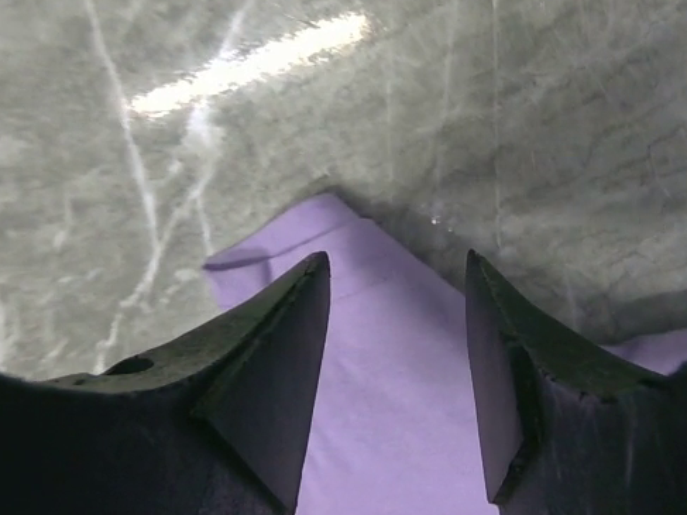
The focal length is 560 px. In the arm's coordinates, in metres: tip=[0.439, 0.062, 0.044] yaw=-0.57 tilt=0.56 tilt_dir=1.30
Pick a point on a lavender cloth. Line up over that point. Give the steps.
Lavender cloth: pixel (392, 470)
Spot straight below the gripper: (415, 227)
Error right in the image ≈ -0.004 m
Error up in the image ≈ -0.081 m
Image right, in the arm's axes = (cos(yaw), sin(yaw)) = (cos(-0.57), sin(-0.57)) = (0.842, -0.540)
Image up, in the arm's axes = (-sin(yaw), cos(yaw)) = (0.540, 0.842)
Move = error right × image right + error up × image up = -0.004 × (0.842, -0.540) + (-0.081) × (0.540, 0.842) = (-0.047, -0.066) m
Target = tip + move = (0.439, 0.062) + (-0.047, -0.066) = (0.392, -0.004) m
Distance to move = √((-0.047)² + (-0.066)²) = 0.081 m
Lined up before moving (within 0.02 m)? 0.081 ≥ 0.02, so no
